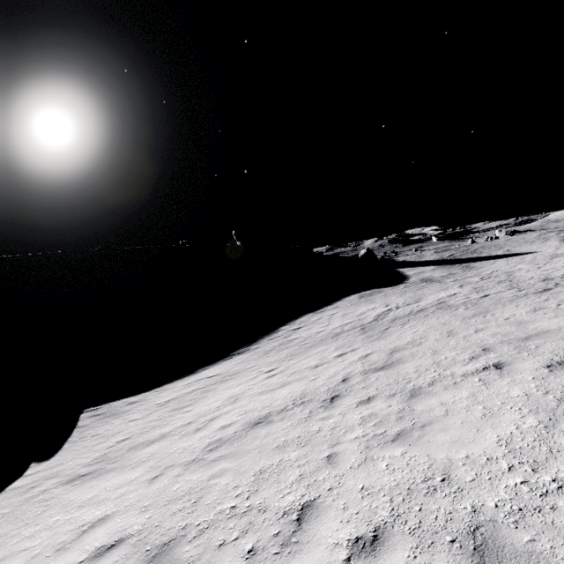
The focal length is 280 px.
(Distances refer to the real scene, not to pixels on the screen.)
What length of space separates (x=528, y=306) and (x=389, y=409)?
9152 mm

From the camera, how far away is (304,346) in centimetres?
1627

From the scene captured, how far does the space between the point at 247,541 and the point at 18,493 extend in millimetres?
7663

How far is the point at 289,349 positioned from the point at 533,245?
1588 inches

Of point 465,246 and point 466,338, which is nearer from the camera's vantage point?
point 466,338

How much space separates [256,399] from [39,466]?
285 inches

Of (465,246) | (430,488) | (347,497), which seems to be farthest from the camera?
(465,246)

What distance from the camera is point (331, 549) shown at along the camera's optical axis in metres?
3.36

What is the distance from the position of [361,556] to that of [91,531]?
4907mm

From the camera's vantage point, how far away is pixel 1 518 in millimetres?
6367

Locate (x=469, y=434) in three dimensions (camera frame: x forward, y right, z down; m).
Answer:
(4.74, 3.15, 2.56)

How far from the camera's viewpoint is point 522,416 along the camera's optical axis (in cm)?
478

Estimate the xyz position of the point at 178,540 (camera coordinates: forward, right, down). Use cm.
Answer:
(422, -155, 387)

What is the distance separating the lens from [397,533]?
3309mm

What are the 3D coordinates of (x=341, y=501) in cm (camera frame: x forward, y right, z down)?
(409, 86, 319)

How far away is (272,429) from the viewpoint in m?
7.29

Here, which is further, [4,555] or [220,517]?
[4,555]

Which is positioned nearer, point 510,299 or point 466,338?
point 466,338

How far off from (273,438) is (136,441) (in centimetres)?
539

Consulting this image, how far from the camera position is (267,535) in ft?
12.6

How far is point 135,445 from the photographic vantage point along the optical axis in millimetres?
8977

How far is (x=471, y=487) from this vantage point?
3.64 m

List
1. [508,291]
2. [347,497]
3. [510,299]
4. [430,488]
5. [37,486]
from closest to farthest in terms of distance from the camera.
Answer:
[430,488]
[347,497]
[37,486]
[510,299]
[508,291]
